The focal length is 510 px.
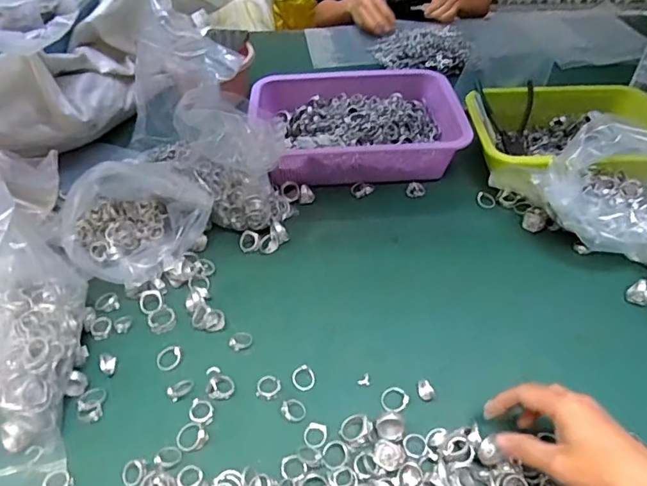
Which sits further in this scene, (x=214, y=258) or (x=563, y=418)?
(x=214, y=258)

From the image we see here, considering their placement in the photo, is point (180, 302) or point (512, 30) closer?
point (180, 302)

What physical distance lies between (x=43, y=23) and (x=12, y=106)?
142mm

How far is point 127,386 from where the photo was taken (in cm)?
49.3

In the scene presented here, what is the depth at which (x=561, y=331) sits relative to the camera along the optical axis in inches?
22.05

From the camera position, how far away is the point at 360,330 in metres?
0.540

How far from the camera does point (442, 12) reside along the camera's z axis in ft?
3.691

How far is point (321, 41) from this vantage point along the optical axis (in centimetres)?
126.2

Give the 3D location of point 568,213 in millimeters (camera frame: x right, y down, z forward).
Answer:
(270, -33, 557)

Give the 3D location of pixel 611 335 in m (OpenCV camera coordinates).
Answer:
(0.315, 0.101, 0.554)

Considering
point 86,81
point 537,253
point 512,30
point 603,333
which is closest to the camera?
point 603,333

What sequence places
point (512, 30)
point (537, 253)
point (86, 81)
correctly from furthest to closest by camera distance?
1. point (512, 30)
2. point (86, 81)
3. point (537, 253)

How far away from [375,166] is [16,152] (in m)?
0.507

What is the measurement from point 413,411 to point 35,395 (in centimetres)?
33.7

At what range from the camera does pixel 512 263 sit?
0.613 metres

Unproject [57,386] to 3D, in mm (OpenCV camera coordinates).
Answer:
(-240, 130, 456)

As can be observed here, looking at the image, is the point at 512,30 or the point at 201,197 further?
the point at 512,30

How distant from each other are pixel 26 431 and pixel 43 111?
472mm

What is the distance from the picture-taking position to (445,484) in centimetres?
40.6

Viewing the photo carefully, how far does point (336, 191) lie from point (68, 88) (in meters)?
0.425

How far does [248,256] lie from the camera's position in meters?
0.627

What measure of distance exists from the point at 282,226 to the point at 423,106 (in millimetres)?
327

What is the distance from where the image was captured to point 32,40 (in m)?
0.703
